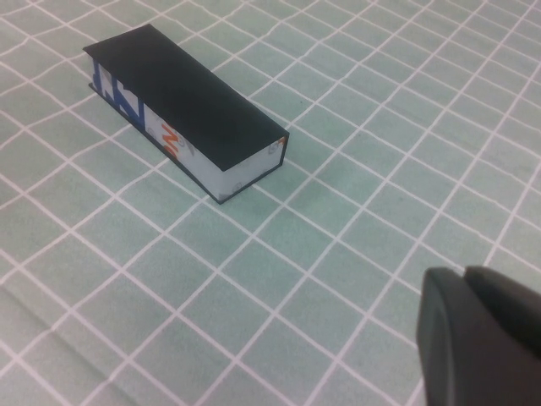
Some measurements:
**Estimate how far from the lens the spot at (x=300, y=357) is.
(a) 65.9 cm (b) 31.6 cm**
b

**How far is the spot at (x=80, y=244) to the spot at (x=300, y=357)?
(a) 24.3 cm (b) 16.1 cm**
b

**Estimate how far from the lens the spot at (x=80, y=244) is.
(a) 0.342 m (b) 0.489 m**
a

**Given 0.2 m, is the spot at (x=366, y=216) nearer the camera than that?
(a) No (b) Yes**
a

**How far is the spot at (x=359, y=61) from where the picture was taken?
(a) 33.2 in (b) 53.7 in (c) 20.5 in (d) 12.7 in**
c

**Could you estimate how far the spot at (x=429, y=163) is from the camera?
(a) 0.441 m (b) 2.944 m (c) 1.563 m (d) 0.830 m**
a

